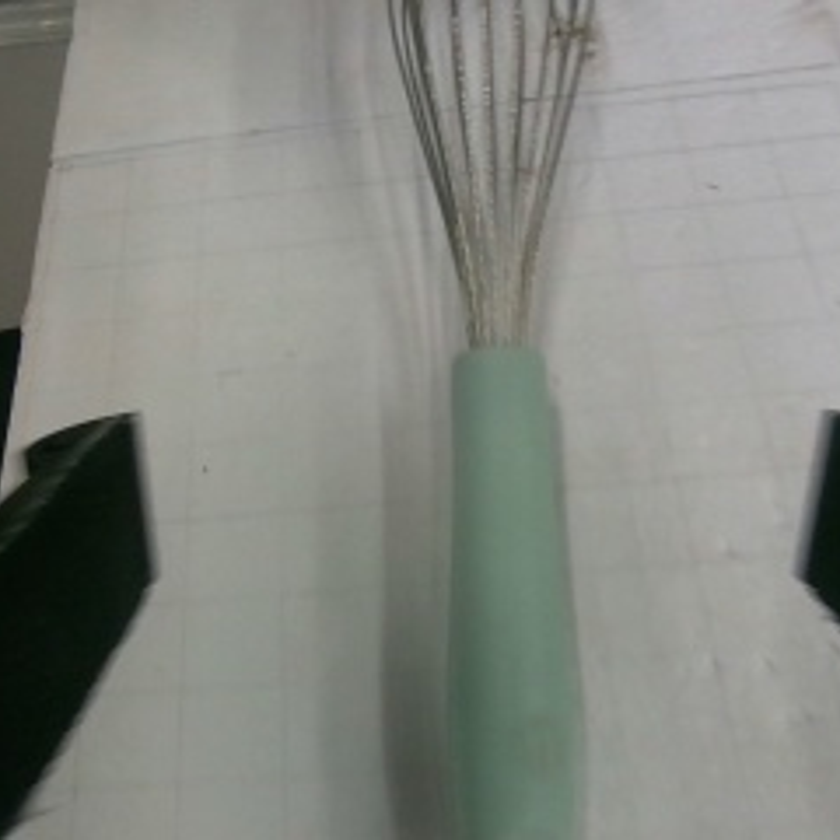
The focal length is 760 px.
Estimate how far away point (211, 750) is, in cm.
16.5
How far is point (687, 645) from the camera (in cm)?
16.5
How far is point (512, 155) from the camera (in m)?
0.223
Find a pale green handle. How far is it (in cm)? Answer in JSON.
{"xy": [516, 663], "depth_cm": 14.6}
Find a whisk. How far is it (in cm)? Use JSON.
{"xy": [491, 54], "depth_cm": 23.9}
